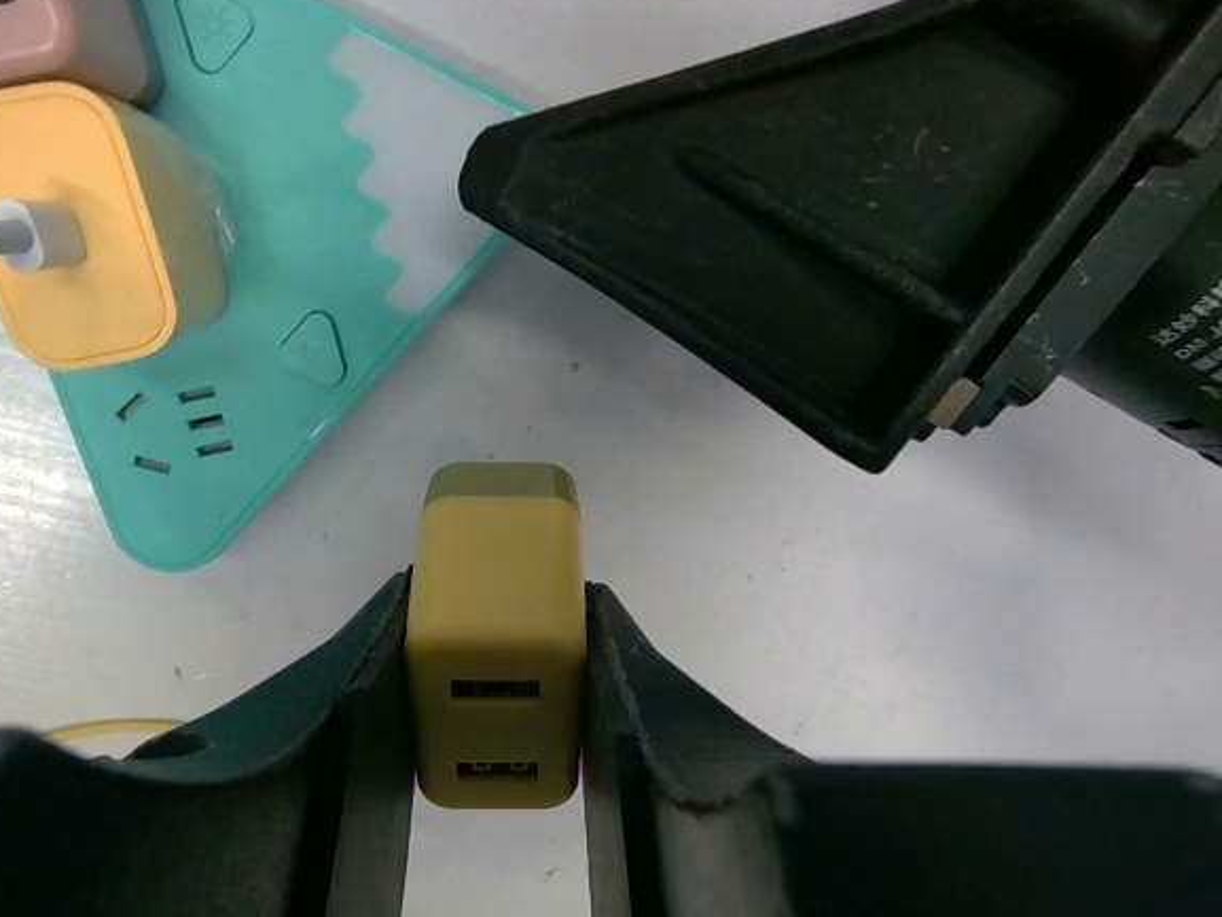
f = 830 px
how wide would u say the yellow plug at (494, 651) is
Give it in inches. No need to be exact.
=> 1 in
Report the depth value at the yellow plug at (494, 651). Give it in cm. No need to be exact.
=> 12 cm
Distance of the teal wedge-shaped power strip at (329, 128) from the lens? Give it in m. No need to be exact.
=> 0.17 m
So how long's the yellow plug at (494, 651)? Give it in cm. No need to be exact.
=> 5 cm
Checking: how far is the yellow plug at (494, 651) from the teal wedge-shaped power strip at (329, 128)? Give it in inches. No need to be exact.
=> 5 in
